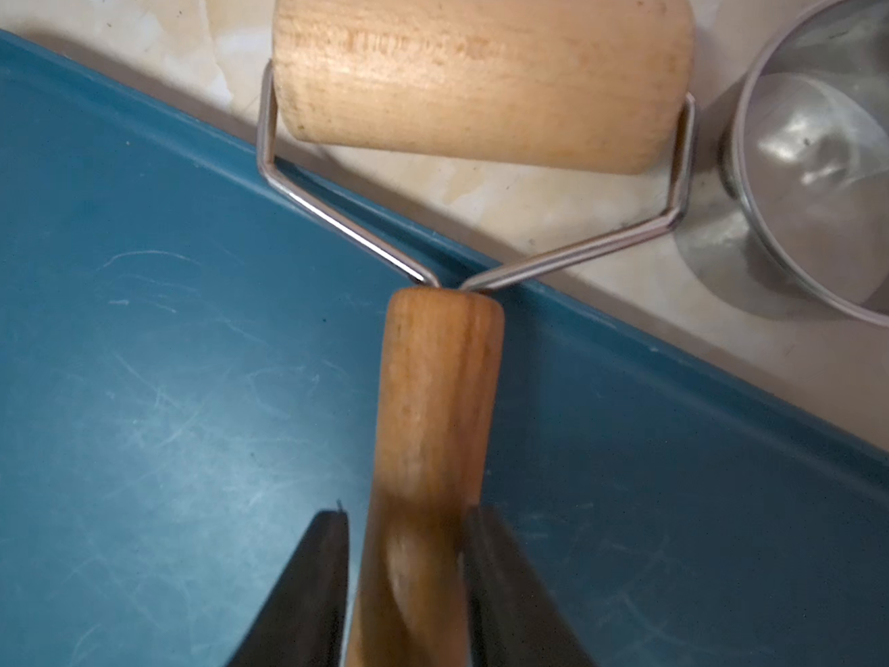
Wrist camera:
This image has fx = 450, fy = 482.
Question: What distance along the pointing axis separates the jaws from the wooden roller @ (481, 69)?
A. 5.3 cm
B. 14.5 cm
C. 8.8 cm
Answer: A

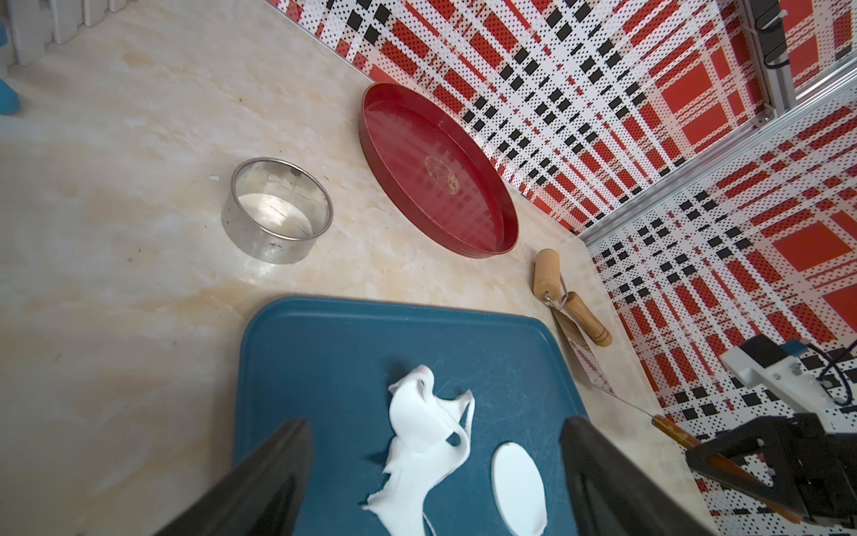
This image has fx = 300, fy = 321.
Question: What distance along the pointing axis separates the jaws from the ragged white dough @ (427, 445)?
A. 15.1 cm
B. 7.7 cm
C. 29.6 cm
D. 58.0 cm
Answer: B

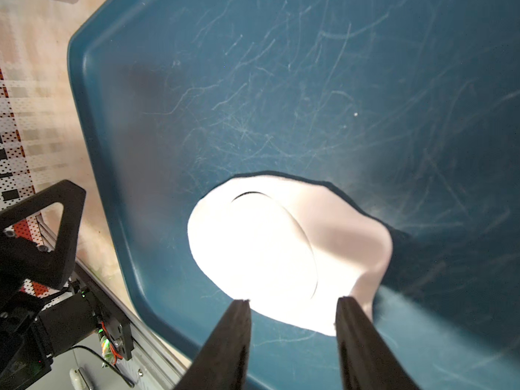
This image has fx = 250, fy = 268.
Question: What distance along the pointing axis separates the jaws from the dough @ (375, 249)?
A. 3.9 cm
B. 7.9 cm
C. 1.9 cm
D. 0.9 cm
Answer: C

